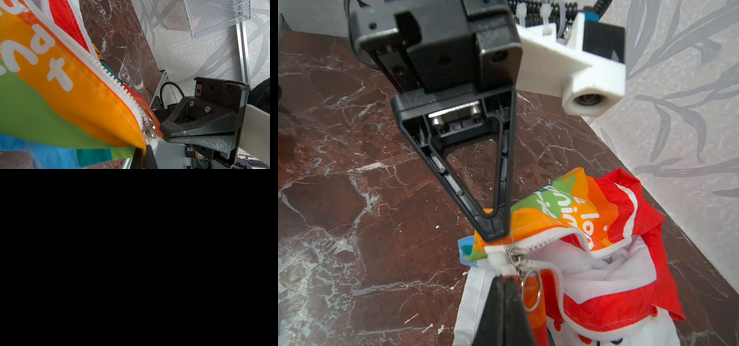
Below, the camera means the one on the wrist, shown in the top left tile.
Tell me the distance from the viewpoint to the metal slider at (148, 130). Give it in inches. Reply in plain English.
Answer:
Seen from the camera, the metal slider at (148, 130) lies at a depth of 4.0 in.
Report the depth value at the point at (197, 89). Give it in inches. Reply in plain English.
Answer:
The distance from the camera to the point at (197, 89) comes out to 6.6 in.
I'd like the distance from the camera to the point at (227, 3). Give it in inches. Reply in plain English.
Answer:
The distance from the camera to the point at (227, 3) comes out to 15.8 in.
